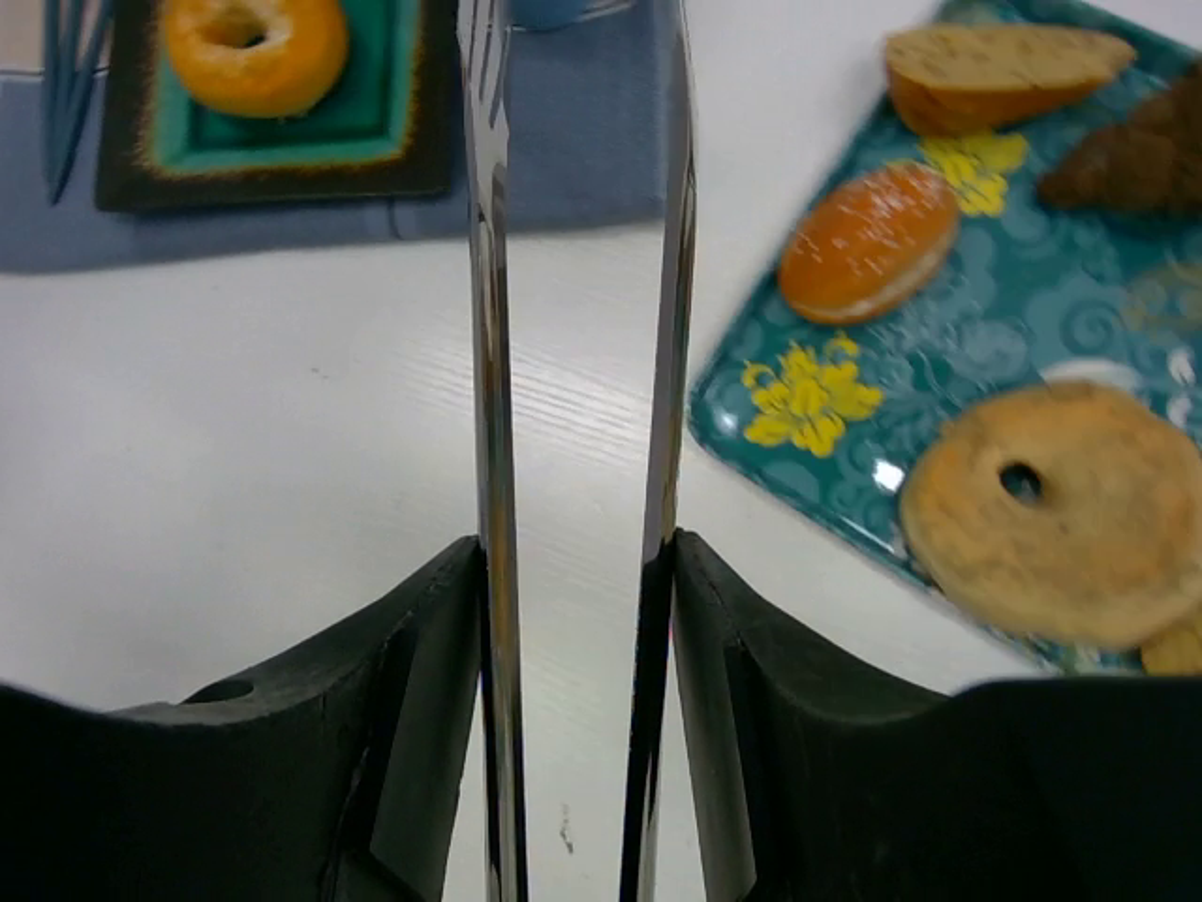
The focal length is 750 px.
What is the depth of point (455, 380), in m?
0.382
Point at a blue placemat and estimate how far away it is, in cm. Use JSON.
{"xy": [586, 83], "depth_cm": 37.4}
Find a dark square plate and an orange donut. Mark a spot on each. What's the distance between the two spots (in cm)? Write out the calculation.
Dark square plate: at (372, 139), depth ~ 38.7 cm
Orange donut: at (248, 57), depth ~ 37.0 cm
Offset across the image ~ 6.7 cm
Depth offset = 38.7 - 37.0 = 1.7 cm
Distance = sqrt(offset across the image**2 + depth offset**2) = sqrt(6.7**2 + 1.7**2) = 6.9 cm
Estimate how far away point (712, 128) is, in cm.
37.4
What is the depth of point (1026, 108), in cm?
31.7
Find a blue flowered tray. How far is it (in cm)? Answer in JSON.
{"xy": [819, 412], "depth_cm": 34.6}
